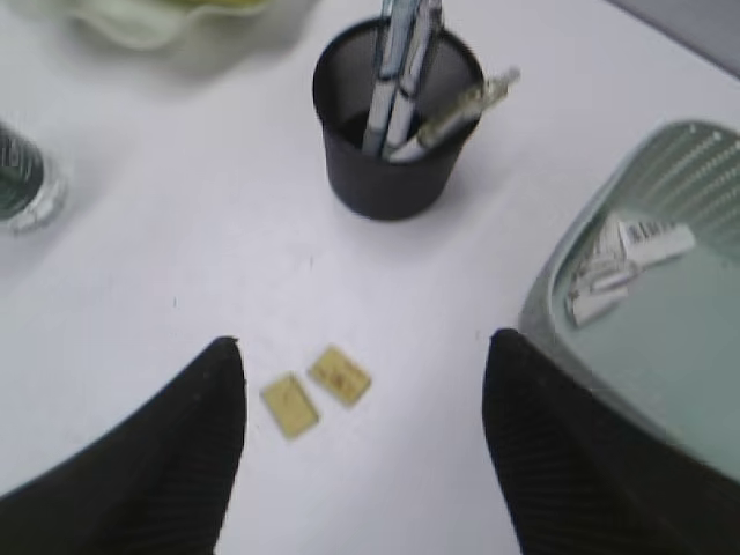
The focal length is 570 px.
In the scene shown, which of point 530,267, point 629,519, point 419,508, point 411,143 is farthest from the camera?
point 530,267

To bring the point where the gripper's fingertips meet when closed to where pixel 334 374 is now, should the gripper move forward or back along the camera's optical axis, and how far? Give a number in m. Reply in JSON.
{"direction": "forward", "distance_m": 0.202}

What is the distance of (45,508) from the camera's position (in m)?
0.064

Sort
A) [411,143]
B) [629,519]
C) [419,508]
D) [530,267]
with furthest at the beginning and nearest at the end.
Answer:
[530,267] > [419,508] > [411,143] > [629,519]

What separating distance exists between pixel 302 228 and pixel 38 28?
0.719 feet

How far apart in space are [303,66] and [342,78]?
7.1 cm

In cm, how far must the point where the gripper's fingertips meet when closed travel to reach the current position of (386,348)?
21.8

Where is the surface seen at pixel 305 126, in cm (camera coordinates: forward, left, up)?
(36.4, 4.3, 8.3)

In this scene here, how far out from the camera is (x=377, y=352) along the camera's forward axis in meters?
0.337

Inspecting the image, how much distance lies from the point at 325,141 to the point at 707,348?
0.831 ft

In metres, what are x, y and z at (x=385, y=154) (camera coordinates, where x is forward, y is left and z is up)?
(0.314, -0.007, 0.056)

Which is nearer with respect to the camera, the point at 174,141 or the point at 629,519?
the point at 629,519

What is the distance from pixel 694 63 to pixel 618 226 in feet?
0.452

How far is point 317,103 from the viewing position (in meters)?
0.276

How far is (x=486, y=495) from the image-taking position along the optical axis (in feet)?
1.060

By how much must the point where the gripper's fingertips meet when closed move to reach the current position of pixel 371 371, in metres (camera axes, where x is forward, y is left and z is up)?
(0.213, -0.001, -0.043)

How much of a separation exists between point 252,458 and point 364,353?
86 mm

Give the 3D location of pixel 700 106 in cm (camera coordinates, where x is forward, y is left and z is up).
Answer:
(37.8, -21.6, 9.9)

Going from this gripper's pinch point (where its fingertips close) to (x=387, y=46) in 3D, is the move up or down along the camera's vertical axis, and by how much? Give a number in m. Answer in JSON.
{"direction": "up", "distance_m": 0.122}

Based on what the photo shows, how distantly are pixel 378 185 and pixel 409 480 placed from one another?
16.7cm

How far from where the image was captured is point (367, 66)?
31.9 cm

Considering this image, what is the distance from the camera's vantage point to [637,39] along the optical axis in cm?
39.0

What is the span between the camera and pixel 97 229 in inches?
13.63

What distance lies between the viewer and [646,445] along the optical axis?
78 millimetres

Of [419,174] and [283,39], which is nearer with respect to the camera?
[419,174]

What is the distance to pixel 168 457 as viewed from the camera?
7.8 centimetres

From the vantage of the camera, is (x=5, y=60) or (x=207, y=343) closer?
(x=207, y=343)
